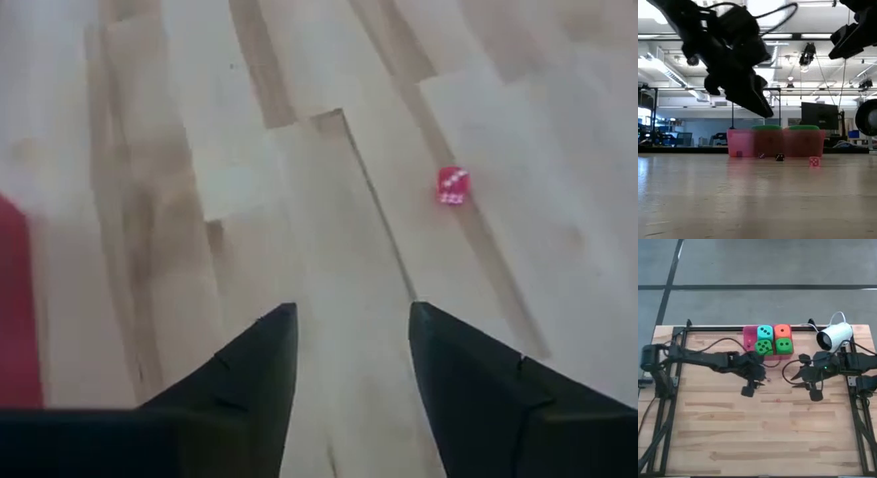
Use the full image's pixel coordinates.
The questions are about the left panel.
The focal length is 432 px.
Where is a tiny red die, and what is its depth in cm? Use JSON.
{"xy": [451, 186], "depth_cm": 19.8}
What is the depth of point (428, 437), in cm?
17.1
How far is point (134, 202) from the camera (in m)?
0.232
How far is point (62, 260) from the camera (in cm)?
22.4
